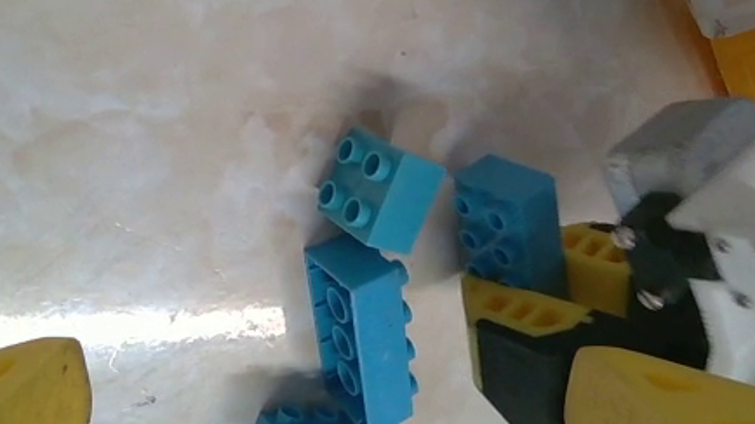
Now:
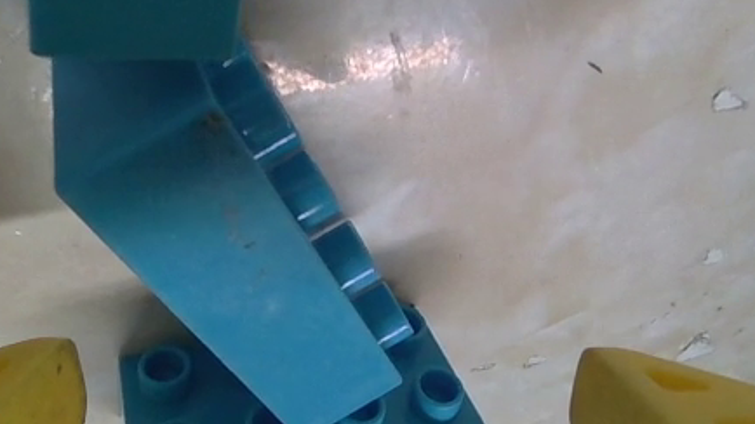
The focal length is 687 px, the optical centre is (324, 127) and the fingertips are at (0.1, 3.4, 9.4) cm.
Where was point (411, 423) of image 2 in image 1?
out of view
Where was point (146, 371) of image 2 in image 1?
[284, 412]
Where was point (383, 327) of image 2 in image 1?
[409, 383]
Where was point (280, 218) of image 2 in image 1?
[401, 315]
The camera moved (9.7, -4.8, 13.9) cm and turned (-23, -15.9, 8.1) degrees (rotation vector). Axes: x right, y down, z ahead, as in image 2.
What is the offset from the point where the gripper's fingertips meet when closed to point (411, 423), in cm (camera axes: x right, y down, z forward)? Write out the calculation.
In image 1: out of view, so can't triangulate
Depth by eye: about 12.4 cm
Right of the camera = (x - centre x) * depth / focal length = (411 - 324) * 12.4 / 687 = 1.6 cm
Down from the camera = (y - centre y) * depth / focal length = (423 - 127) * 12.4 / 687 = 5.3 cm
From the fingertips = (right, down, depth) - fingertips = (1.6, 5.3, 12.4) - (0.1, 3.4, 9.4) = (1.5, 1.9, 3.0) cm
Would closing now pinch that exact spot? no
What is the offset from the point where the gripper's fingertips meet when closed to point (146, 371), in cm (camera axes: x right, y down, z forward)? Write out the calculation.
In image 1: (284, 412)
Lens distortion: small
Corrected for the turn = (284, 412) rotated by (23, 15.9, -8.1) degrees = (495, 113)
Parallax in x = 495 - 146 = 349 px
Pixels from centre = 495 - 324 = 171 px
Depth = (focal length * move right - pixels from centre * move ahead) / parallax = (687 * 9.7 - 171 * 13.9) / 349 = (6663.9 - 2376.9) / 349 = 4287 / 349 = 12.3 cm
Right of the camera = (x - centre x) * depth / focal length = (146 - 324) * 12.3 / 687 = -3.2 cm
Down from the camera = (y - centre y) * depth / focal length = (371 - 127) * 12.3 / 687 = 4.4 cm
From the fingertips = (right, down, depth) - fingertips = (-3.2, 4.4, 12.3) - (0.1, 3.4, 9.4) = (-3.3, 1.0, 2.9) cm
Would closing now pinch that exact spot? no
